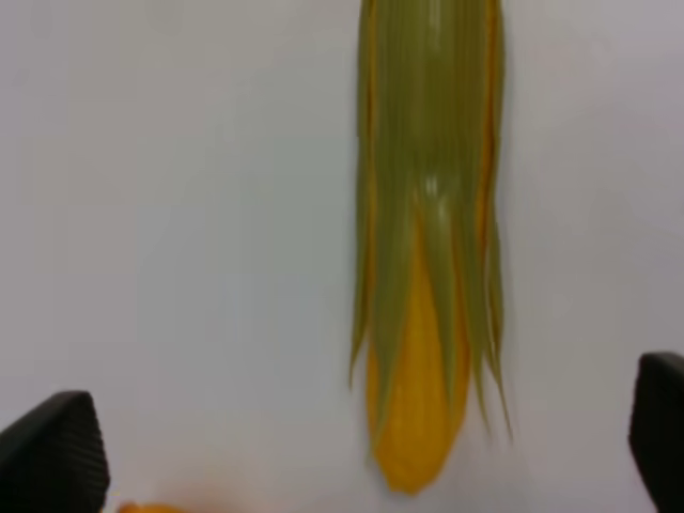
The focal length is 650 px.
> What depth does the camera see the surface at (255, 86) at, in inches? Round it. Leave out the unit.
10
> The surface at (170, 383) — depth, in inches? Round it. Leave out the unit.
11
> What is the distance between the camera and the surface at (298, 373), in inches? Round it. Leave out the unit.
10
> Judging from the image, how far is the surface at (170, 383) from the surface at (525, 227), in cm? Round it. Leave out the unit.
16
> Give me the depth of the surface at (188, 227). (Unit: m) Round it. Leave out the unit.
0.27
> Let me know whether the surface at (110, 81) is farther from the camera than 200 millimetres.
Yes
